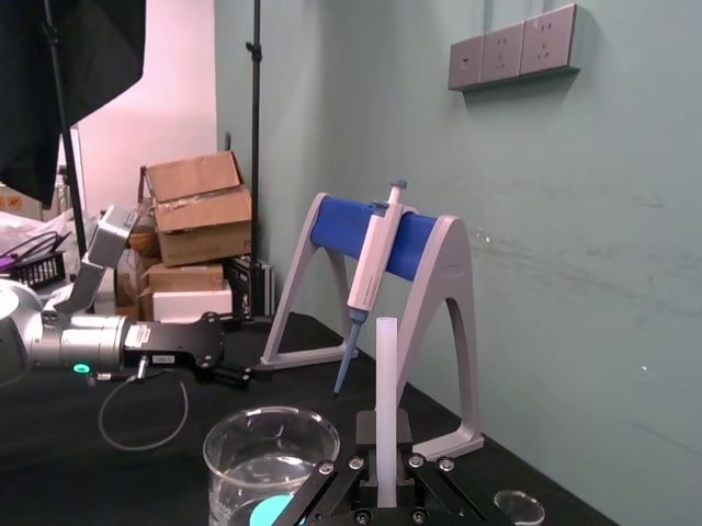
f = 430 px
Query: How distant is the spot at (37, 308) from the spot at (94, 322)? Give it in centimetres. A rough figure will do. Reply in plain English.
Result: Around 6 cm, point to point.
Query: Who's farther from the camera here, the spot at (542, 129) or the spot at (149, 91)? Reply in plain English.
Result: The spot at (149, 91), I'd say.
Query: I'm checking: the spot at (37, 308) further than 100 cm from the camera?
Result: No.
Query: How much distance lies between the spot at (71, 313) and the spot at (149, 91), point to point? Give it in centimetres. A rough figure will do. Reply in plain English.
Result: About 232 cm, straight-line.
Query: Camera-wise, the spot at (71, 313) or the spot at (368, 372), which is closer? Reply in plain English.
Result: Looks like the spot at (71, 313).
